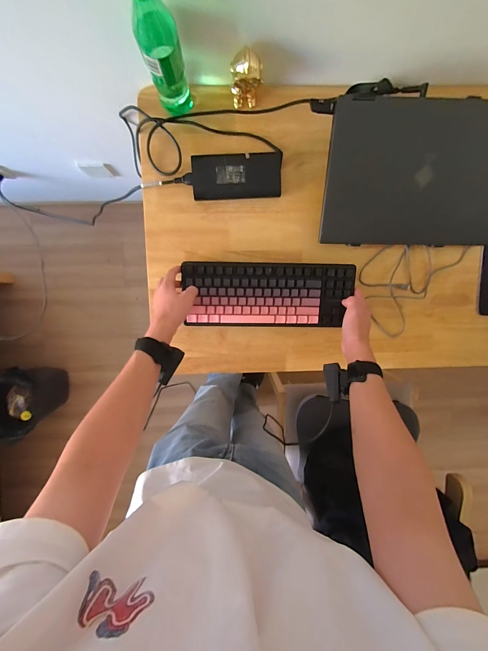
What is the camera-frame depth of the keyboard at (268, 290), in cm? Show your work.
Opposite edges: (181, 288), (355, 289)
Real size across the line of sight ≈ 36.5 cm
Size in the image = √((355 - 181)² + (289 - 288)²) = 174 px
Focal length ≈ 280 px
Distance = focal length · real size / size in the image = 280 · 36.5 / 174 = 58.7 cm
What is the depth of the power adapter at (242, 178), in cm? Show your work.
Opposite edges: (191, 178), (281, 173)
Real size across the line of sight ≈ 19.0 cm
Size in the image = √((281 - 191)² + (178 - 173)²) = 90 px
Distance = focal length · real size / size in the image = 280 · 19.0 / 90 = 59.1 cm
